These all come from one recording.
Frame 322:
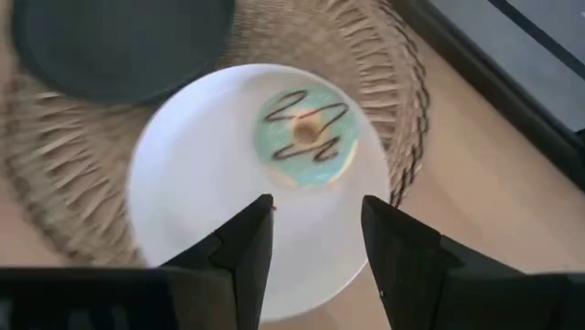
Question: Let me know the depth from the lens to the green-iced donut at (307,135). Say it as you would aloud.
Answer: Twenty-three centimetres

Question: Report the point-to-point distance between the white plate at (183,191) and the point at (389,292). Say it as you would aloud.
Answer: Nineteen centimetres

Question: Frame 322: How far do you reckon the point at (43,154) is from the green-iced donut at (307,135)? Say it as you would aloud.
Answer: Twenty-two centimetres

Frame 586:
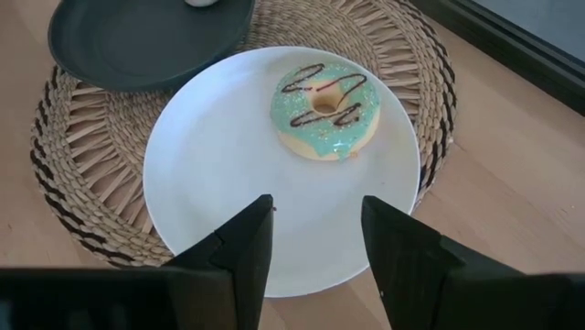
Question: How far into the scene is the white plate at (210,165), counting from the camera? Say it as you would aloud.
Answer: Twenty-three centimetres

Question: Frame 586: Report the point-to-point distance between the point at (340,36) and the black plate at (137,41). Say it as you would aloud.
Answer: Twenty centimetres

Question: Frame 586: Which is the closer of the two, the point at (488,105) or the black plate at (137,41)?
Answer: The point at (488,105)

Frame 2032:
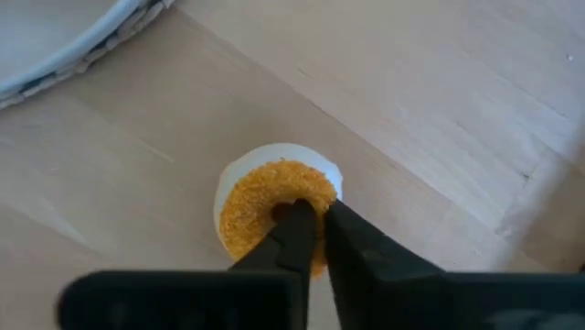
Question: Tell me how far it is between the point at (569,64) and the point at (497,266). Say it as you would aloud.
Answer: Ten centimetres

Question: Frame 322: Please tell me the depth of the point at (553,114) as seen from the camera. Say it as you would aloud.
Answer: Twenty-seven centimetres

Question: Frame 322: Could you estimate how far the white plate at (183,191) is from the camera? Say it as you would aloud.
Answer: Twenty-four centimetres

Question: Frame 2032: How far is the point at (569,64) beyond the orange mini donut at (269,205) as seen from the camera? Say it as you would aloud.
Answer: Three centimetres

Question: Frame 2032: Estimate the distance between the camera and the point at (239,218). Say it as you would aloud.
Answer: Ten centimetres

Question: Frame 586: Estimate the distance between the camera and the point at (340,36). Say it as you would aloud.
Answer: Twenty-nine centimetres

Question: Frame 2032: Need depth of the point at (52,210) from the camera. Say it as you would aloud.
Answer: Eleven centimetres

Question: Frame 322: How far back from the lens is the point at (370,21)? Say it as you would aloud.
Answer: Thirty centimetres

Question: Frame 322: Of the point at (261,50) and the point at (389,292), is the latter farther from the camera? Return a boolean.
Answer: False

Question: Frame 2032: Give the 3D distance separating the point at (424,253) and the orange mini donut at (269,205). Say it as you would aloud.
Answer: Eight centimetres

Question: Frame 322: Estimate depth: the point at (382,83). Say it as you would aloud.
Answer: Twenty-eight centimetres

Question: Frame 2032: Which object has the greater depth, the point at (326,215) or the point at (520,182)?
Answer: The point at (520,182)

